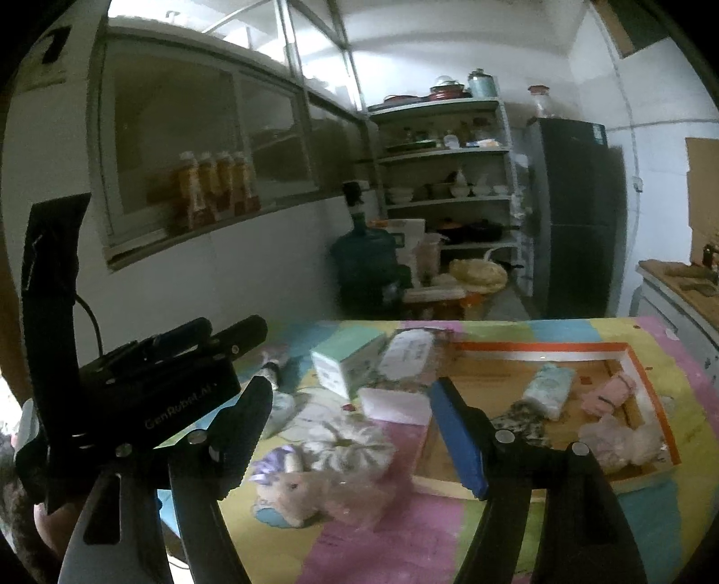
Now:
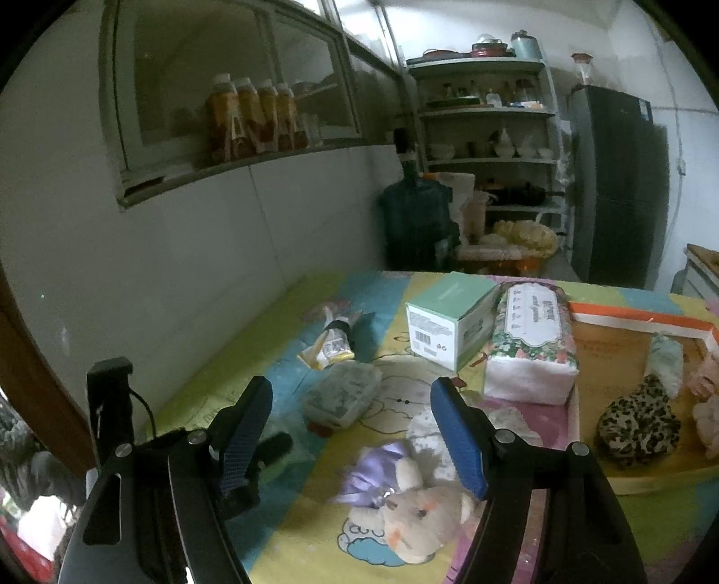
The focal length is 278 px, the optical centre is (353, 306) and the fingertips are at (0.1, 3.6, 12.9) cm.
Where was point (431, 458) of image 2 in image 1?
[312, 456]
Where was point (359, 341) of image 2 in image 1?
[286, 378]
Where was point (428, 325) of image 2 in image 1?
[325, 365]
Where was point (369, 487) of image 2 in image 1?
[268, 470]
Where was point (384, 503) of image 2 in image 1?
[274, 480]
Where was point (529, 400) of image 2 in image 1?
[401, 421]
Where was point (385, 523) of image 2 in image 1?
[274, 494]
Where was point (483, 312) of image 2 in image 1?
[369, 355]
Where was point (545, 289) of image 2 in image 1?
[426, 334]
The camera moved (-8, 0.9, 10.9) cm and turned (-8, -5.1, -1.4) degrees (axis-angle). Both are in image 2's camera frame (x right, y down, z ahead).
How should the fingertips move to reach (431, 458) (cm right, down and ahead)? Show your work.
In image 1: (312, 456)
Lens distortion: too large to triangulate
Estimated depth ≈ 17.4 cm
Right of the camera ≈ 5.6 cm
Down from the camera ≈ 11.0 cm
Offset = (right, down, depth) − fingertips = (5.6, 11.0, 17.4) − (0.1, 3.6, 12.9) = (5.5, 7.4, 4.5) cm
Is that point where the fingertips would close? no
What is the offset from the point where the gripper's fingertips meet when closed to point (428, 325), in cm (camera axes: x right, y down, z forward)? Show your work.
In image 1: (325, 365)
Lens distortion: small
Corrected for the turn = (325, 365) rotated by (8, 5.1, 1.4) degrees = (349, 325)
Shift in x = 349 − 428 = -79 px
Pixels from centre = 349 − 353 = -4 px
Depth = (focal length × move right − pixels from centre × move ahead) ÷ shift = (278 × (-8) − (-4) × 10.9) ÷ (-79) = (-2224 − (-43.6)) ÷ (-79) = -2180.4 ÷ (-79) = 27.6 cm
Right of the camera ≈ 7.6 cm
Down from the camera ≈ 1.9 cm
Offset = (right, down, depth) − fingertips = (7.6, 1.9, 27.6) − (0.1, 3.6, 12.9) = (7.5, -1.7, 14.7) cm
Is that point where the fingertips would close? no
